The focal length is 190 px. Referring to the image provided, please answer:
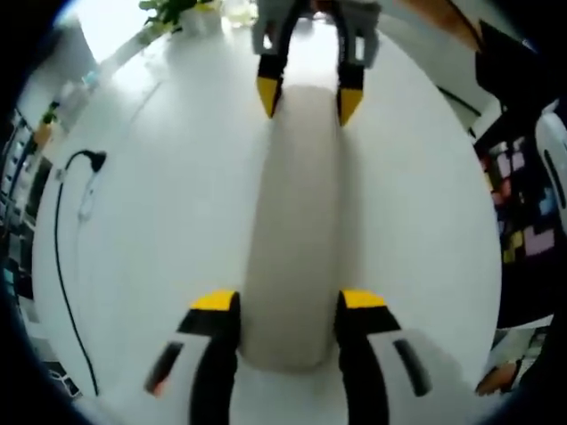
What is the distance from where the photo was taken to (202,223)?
0.141 m

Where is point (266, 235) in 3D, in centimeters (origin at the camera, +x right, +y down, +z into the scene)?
(-1.0, 1.3, 10.6)

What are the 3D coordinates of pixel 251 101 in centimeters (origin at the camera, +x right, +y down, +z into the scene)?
(-3.8, -13.0, 18.9)

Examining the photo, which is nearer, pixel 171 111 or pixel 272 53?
pixel 272 53

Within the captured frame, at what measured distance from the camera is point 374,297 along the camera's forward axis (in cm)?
8.7

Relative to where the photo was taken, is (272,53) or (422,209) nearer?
(272,53)

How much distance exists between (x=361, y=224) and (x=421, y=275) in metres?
0.071

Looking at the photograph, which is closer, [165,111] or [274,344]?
[274,344]

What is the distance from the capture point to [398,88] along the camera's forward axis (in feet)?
0.668

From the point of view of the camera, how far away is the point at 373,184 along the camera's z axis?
0.480ft

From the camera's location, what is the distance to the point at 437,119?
7.13 inches

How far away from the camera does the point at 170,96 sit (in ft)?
0.699

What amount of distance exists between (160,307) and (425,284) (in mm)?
224

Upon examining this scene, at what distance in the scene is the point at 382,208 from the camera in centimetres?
13.9

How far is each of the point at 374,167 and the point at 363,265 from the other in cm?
8.9

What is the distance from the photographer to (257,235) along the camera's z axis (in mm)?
108

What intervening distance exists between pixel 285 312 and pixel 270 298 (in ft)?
0.037

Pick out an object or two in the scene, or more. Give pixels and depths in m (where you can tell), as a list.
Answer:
- plant [172, 12]
- black cable [58, 230]
- white table [159, 221]: 0.143 m
